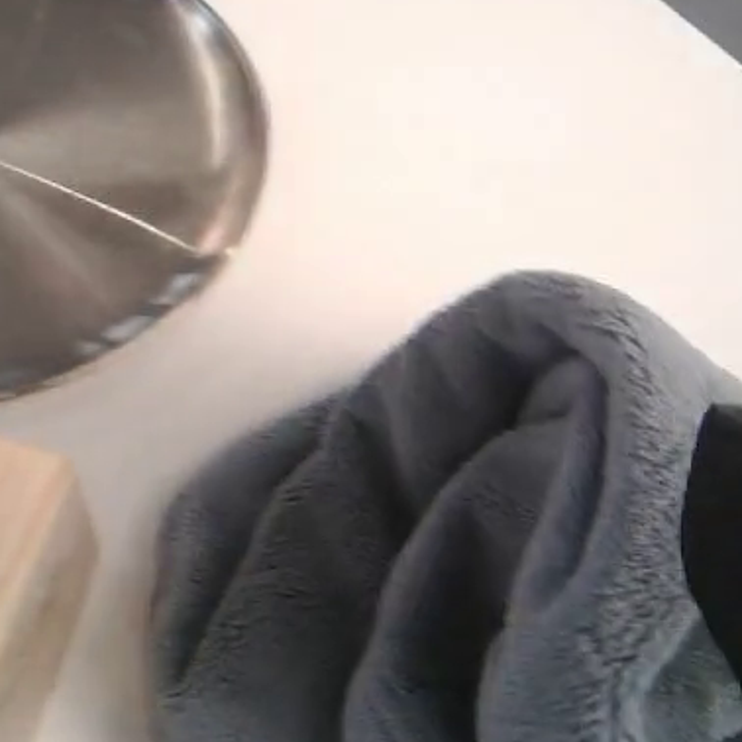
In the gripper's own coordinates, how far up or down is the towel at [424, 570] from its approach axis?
The TCP, moving up or down in the gripper's own frame to center on the towel at [424, 570], needs to go 0.084 metres down.
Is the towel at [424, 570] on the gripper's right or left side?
In the photo, the towel at [424, 570] is found to the right of the gripper.
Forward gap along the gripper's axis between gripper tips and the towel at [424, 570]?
Moving straight along its axis, the tool tip reaches the level of the towel at [424, 570] after 0.094 metres.
